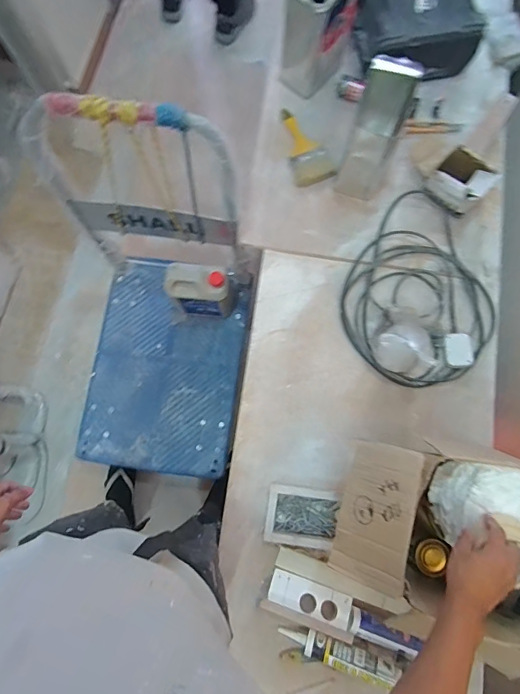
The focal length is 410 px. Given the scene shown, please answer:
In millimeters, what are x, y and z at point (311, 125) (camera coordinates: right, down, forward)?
(134, -577, 1060)

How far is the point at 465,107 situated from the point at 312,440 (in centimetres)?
93.2

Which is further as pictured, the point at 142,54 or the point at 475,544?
the point at 142,54

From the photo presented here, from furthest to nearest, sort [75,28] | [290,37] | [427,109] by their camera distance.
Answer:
[75,28], [427,109], [290,37]

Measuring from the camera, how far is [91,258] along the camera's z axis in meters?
1.559

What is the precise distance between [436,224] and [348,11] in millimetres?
514

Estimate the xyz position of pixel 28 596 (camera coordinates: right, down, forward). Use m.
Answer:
(-0.183, 0.197, 0.322)

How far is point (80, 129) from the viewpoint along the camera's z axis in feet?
5.370

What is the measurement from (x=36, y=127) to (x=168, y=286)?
479 mm

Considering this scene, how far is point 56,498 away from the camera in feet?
4.643

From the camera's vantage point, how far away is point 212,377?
4.352 feet

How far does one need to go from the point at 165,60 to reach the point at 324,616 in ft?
6.451

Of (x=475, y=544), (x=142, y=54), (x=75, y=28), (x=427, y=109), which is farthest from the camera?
(x=142, y=54)

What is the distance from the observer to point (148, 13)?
170.3 centimetres

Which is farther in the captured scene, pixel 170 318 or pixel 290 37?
pixel 170 318

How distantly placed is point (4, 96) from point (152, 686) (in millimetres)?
1918

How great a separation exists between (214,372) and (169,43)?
1.439m

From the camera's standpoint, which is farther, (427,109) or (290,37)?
(427,109)

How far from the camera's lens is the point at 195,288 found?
1.158m

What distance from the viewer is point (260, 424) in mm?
971

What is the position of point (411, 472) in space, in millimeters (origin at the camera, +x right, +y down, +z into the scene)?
(248, 205, 667)

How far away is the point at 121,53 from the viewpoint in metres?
1.743

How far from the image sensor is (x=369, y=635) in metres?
0.830
